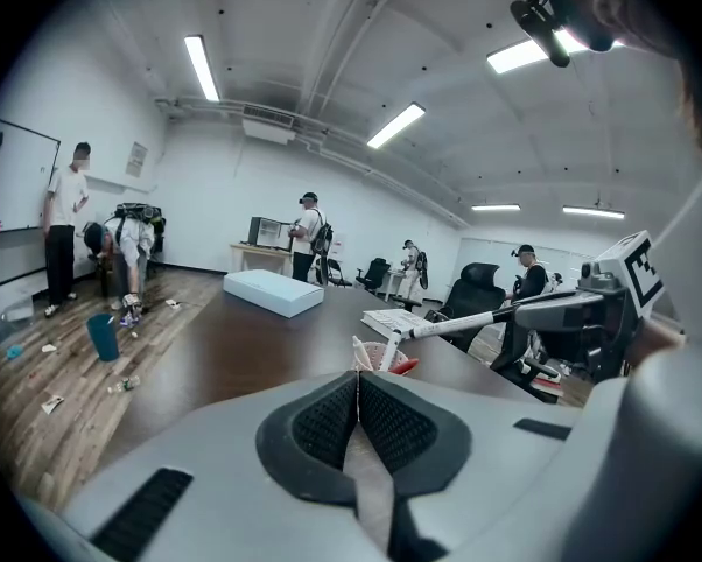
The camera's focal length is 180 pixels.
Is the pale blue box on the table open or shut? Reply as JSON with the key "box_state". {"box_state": "shut"}
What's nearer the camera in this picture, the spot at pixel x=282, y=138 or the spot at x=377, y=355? the spot at x=377, y=355
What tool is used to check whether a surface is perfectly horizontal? A spirit level
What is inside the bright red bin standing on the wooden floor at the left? The bin on the floor at the left is blue, not bright red.
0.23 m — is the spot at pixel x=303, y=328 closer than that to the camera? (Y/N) N
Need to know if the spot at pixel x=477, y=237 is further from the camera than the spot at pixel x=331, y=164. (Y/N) Y
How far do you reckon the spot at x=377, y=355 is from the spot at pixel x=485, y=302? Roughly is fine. 1.1 m
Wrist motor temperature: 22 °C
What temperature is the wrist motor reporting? The wrist motor is reporting 22 °C.
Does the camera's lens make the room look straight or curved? Curved, like a fisheye view
